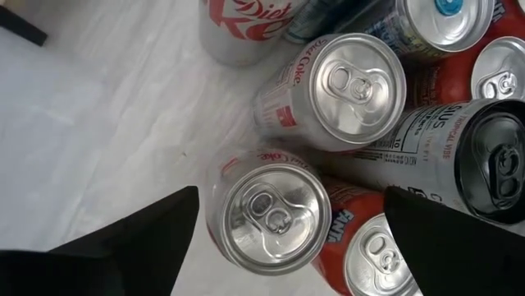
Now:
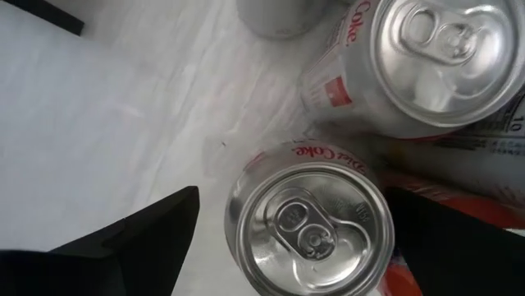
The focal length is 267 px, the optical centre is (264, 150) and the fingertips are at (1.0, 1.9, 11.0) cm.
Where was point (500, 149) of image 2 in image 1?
[389, 159]
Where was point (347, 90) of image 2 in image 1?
[293, 116]
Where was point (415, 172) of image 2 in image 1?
[340, 176]
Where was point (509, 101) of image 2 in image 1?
[394, 127]
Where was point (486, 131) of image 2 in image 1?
[381, 148]
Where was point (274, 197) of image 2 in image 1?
[247, 191]
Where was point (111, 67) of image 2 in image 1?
[73, 78]
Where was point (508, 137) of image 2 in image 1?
[392, 151]
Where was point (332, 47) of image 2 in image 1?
[283, 84]
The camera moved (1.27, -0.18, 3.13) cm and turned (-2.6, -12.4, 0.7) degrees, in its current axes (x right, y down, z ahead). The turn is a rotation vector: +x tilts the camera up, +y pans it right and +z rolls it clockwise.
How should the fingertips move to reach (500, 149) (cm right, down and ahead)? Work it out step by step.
Match in image 1: (389, 159)
Lens distortion: small, but there's too little parallax to triangulate reliably
Depth ≈ 9.2 cm
Right of the camera ≈ 8.3 cm
Down from the camera ≈ -0.1 cm
From the fingertips = (right, down, depth) - fingertips = (8.3, -0.1, 9.2) - (1.0, 1.9, 11.0) = (7.3, -2.0, -1.8) cm
If I closed now, would that point be between the fingertips? no
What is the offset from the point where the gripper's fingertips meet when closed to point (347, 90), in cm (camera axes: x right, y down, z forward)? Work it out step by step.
Match in image 1: (293, 116)
Lens distortion: small, but there's too little parallax to triangulate reliably
Depth ≈ 9.9 cm
Right of the camera = (x - centre x) × depth / focal length = (347 - 264) × 9.9 / 267 = 3.1 cm
Down from the camera = (y - centre y) × depth / focal length = (90 - 150) × 9.9 / 267 = -2.2 cm
From the fingertips = (right, down, depth) - fingertips = (3.1, -2.2, 9.9) - (1.0, 1.9, 11.0) = (2.1, -4.1, -1.1) cm
If I closed now, would that point be between the fingertips? no
